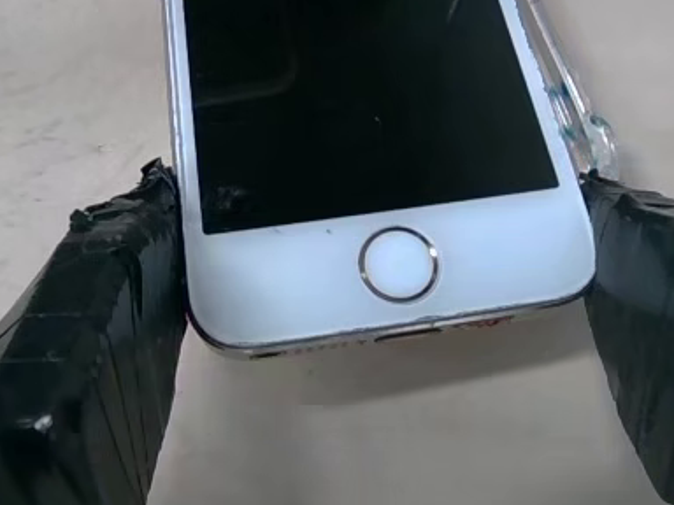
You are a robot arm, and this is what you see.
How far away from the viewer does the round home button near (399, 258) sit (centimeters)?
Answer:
9.4
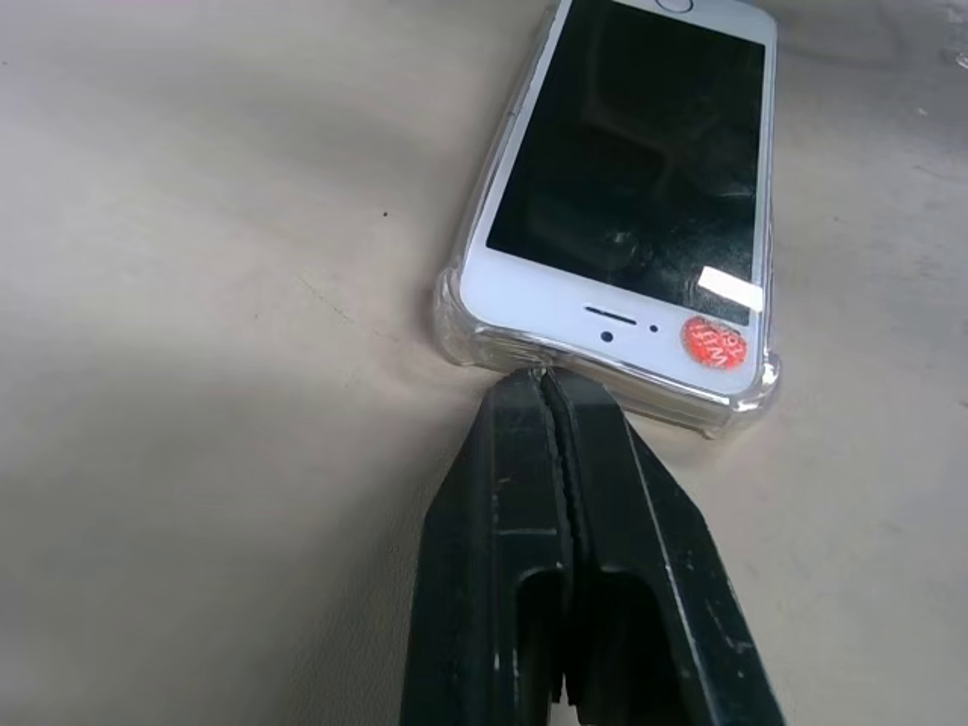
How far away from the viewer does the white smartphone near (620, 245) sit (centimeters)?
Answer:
11.1
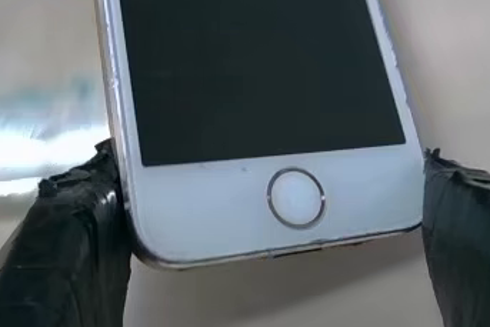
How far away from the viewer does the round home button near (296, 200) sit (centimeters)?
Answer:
9.6
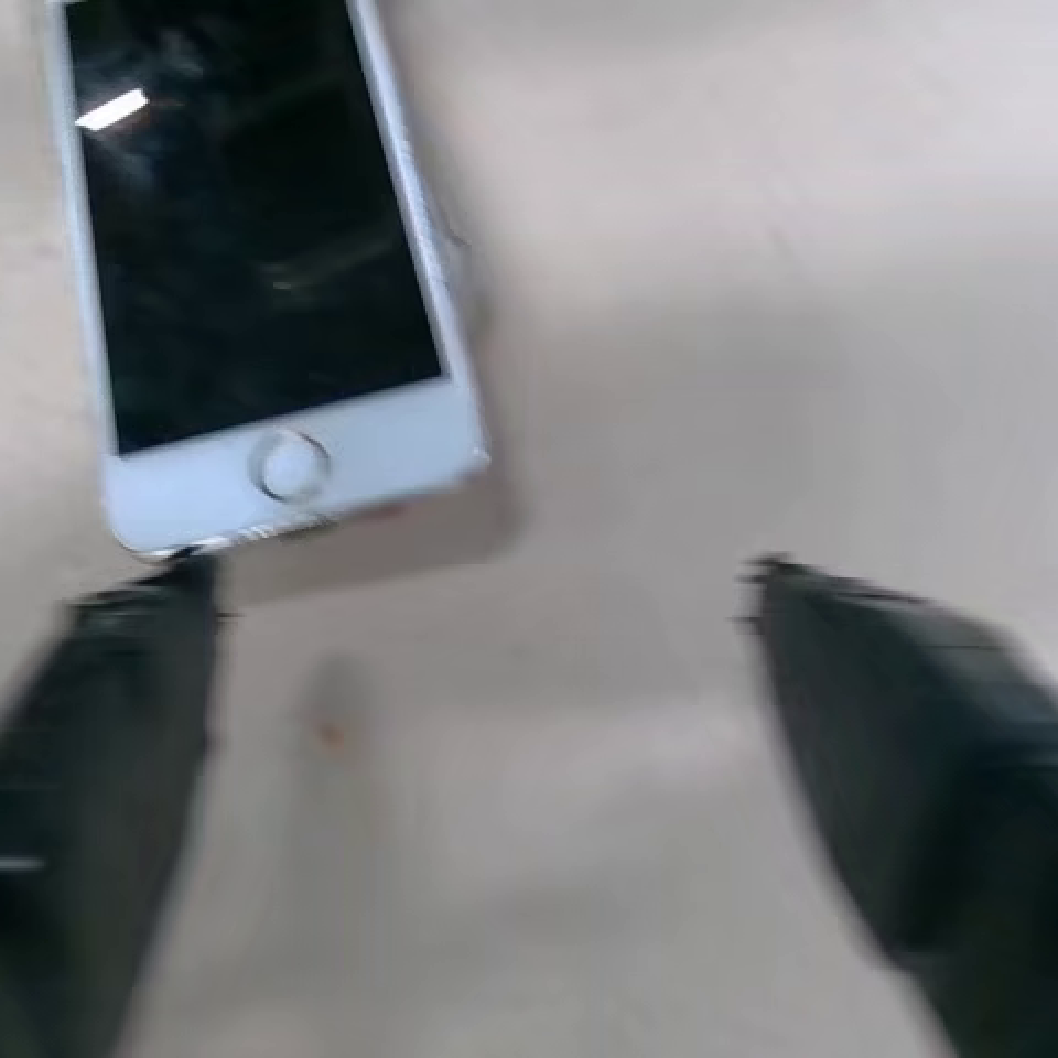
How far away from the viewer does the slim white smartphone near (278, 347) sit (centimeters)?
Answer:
12.9
